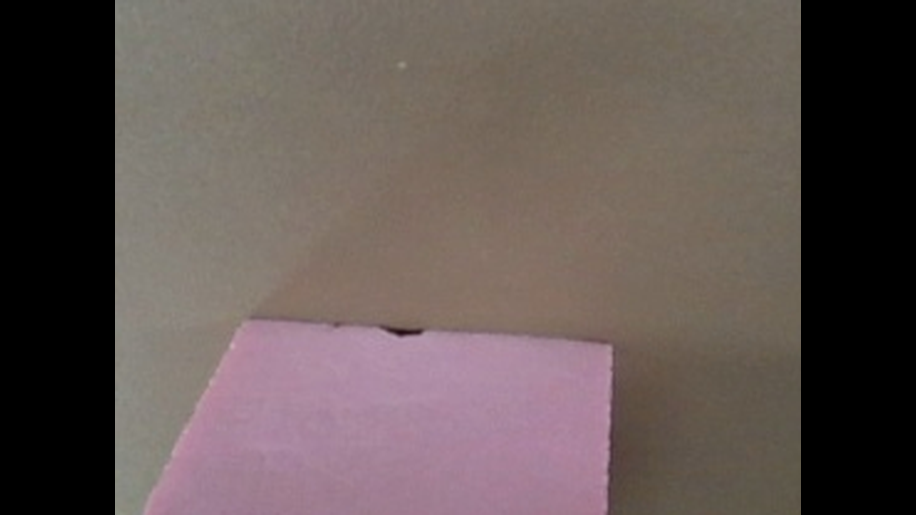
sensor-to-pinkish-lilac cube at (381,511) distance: 13 centimetres
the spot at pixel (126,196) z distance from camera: 15 centimetres
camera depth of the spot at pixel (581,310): 15 centimetres
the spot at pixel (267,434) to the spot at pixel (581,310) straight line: 5 centimetres
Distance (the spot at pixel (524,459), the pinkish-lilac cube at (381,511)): 2 centimetres
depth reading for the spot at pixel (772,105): 13 centimetres
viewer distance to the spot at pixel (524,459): 13 centimetres
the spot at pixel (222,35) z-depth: 13 centimetres
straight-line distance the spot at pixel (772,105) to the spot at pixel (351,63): 6 centimetres
